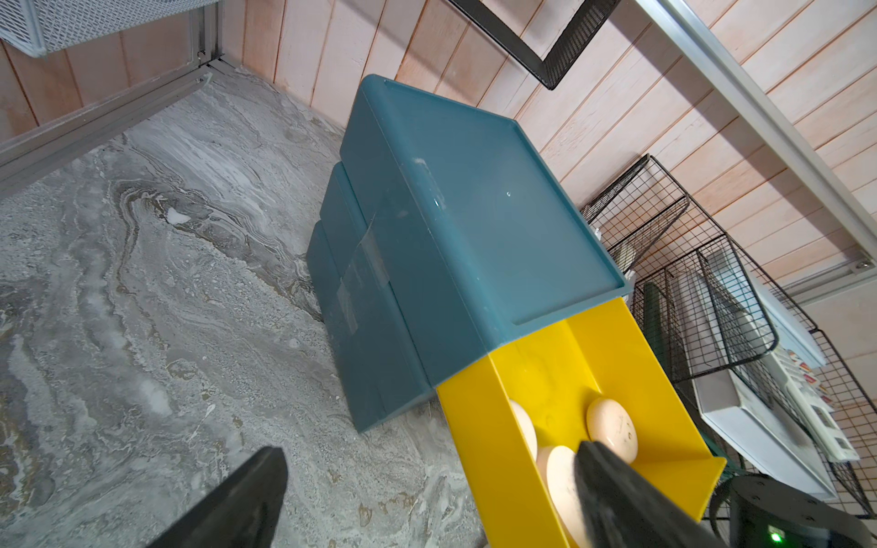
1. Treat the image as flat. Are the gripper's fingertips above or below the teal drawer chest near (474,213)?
The gripper's fingertips appear below the teal drawer chest near (474,213) in the image.
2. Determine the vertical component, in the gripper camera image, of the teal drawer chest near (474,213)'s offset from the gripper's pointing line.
Moving 3.4 centimeters up aligns it.
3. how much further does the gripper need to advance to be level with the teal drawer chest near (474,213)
13.3 centimeters or so.
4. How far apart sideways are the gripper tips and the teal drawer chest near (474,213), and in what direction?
Roughly 2.8 centimeters right for the teal drawer chest near (474,213).
